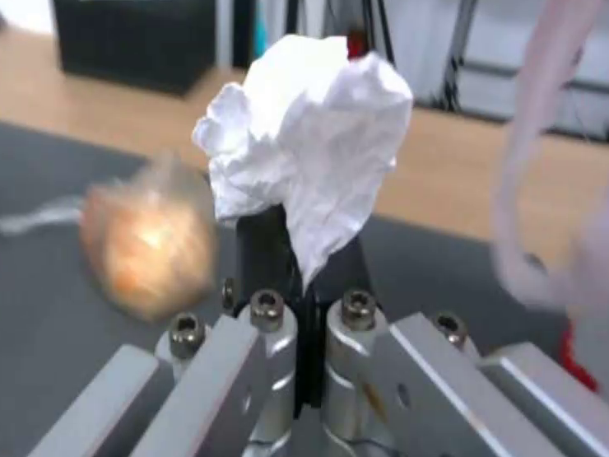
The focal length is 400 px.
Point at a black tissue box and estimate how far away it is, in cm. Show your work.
Pixel: (132, 34)
Edges: (56, 30), (215, 40)
Span in the image = √((215 − 56)² + (40 − 30)²) = 159 px
Physical span ≈ 21.9 cm
Depth = focal length × physical span ÷ span in the image = 400 × 21.9 ÷ 159 = 55.1 cm
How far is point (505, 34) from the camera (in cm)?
239.3
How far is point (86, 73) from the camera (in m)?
0.562
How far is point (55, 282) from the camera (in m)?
0.296
